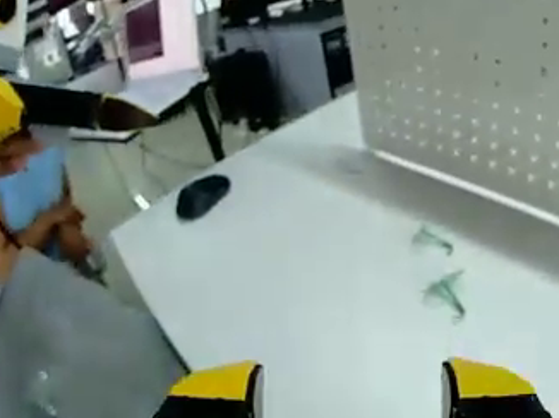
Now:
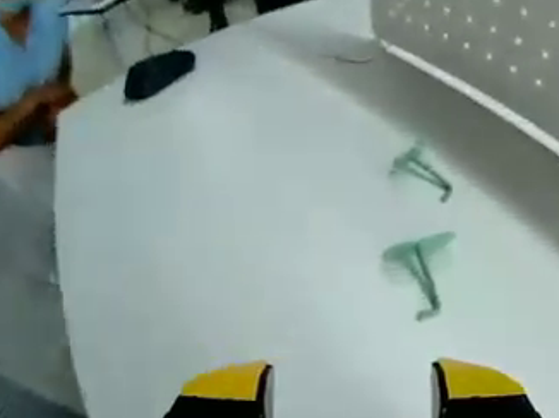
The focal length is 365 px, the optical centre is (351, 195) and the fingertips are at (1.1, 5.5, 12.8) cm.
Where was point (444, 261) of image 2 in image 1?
[461, 287]
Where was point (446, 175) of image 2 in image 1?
[449, 239]
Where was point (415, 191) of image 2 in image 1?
[432, 252]
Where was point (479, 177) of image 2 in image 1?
[477, 239]
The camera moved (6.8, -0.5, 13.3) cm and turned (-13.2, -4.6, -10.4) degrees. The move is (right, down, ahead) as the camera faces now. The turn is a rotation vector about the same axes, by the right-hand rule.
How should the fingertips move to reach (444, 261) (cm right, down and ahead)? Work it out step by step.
Same point in image 1: (461, 287)
Lens distortion: too large to triangulate
Depth by eye ≈ 20.7 cm
Right of the camera ≈ 5.4 cm
Down from the camera ≈ 3.9 cm
From the fingertips = (right, down, depth) - fingertips = (5.4, 3.9, 20.7) - (1.1, 5.5, 12.8) = (4.3, -1.6, 7.9) cm
Is that point where the fingertips would close? no
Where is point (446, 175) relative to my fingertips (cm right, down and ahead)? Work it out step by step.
Same point in image 1: (449, 239)
Lens distortion: small
Corrected for the turn = (449, 239) rotated by (13.2, 4.6, 10.4) degrees = (478, 175)
Shift in x = 478 - 446 = 32 px
Pixels from centre = 478 - 351 = 127 px
Depth = (focal length · move right - pixels from centre · move ahead) / shift = (365 · 6.8 - 127 · 13.3) / 32 = (2482 - 1689.1) / 32 = 792.9 / 32 = 24.8 cm
Right of the camera ≈ 6.6 cm
Down from the camera ≈ -1.4 cm
From the fingertips = (right, down, depth) - fingertips = (6.6, -1.4, 24.8) - (1.1, 5.5, 12.8) = (5.5, -6.9, 12.0) cm
Is that point where the fingertips would close? no
